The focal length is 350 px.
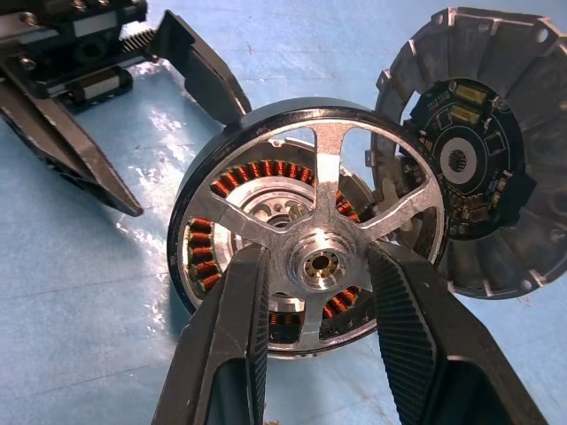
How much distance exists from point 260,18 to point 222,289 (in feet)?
0.75

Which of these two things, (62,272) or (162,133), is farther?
(162,133)

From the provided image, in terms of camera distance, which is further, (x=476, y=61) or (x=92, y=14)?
(x=92, y=14)

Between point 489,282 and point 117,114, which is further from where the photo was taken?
point 117,114

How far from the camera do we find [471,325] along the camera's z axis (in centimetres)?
6.4

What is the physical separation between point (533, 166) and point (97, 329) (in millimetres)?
167

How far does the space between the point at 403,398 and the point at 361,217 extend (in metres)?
0.05

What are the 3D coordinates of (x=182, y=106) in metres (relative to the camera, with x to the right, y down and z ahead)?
(-0.054, -0.060, 0.194)

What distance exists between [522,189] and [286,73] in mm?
171

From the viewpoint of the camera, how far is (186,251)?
0.339 ft

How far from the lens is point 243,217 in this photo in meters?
0.10

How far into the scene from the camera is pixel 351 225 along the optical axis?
0.317 feet

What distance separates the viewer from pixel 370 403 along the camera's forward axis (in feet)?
0.51

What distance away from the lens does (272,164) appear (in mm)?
107

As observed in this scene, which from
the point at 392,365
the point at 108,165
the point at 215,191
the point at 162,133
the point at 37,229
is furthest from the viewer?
the point at 162,133

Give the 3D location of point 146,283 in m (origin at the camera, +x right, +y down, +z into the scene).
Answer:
(-0.061, 0.032, 0.158)

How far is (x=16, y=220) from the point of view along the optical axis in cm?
15.1

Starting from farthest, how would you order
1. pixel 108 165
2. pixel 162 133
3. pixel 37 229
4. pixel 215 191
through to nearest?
pixel 162 133
pixel 37 229
pixel 108 165
pixel 215 191

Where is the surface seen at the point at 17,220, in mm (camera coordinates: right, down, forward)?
(-116, 3, 151)

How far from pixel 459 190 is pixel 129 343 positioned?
0.468 feet

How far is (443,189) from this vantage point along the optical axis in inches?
3.79

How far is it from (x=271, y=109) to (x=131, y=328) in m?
0.11

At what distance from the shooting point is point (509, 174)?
3.99 inches
